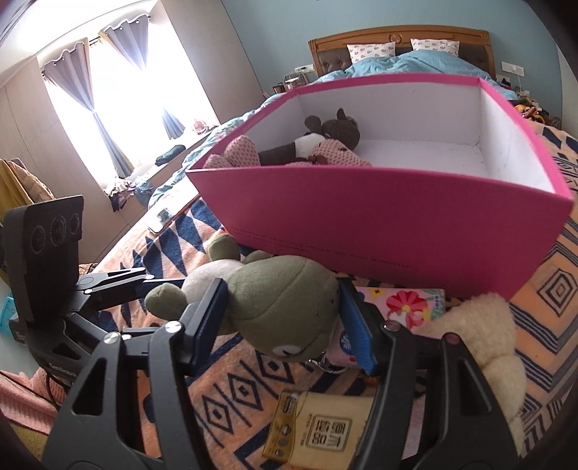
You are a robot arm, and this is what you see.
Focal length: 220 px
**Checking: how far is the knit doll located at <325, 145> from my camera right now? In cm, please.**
21.5cm

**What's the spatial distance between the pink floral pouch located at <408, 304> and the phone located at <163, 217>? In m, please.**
0.412m

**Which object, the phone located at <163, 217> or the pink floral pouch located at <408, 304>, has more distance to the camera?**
the phone

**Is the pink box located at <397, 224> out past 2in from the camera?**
yep

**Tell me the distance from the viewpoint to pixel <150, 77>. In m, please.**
1.688m

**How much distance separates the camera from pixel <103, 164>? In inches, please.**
63.6in

